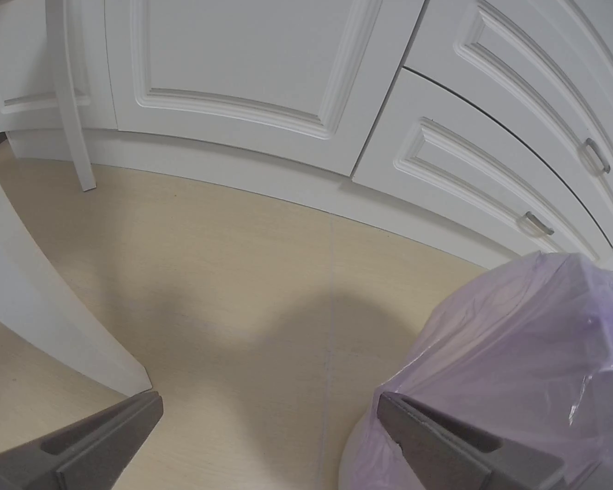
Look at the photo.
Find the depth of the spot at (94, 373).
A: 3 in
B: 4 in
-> B
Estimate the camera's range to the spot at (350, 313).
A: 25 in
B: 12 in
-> B
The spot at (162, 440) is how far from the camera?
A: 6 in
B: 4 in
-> A
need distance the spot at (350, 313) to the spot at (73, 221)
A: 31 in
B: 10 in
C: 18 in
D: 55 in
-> C
